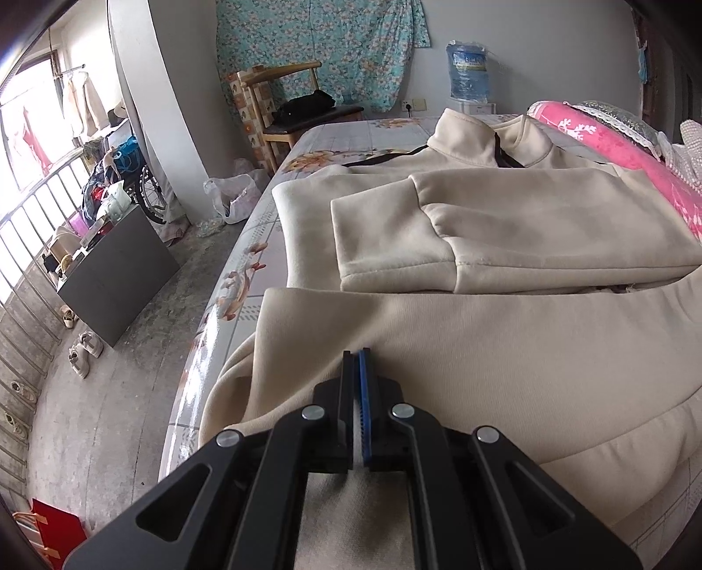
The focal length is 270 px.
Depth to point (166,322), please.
0.916 metres or so.

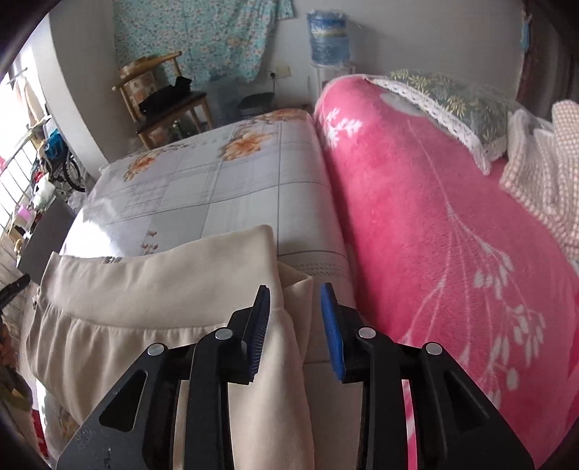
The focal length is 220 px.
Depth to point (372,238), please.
0.210 metres or so.

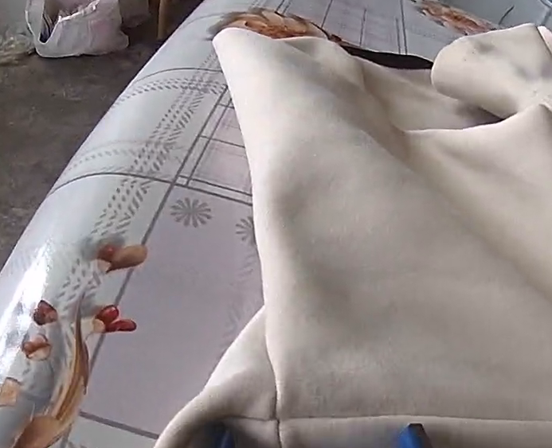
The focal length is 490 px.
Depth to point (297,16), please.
0.347 metres or so.

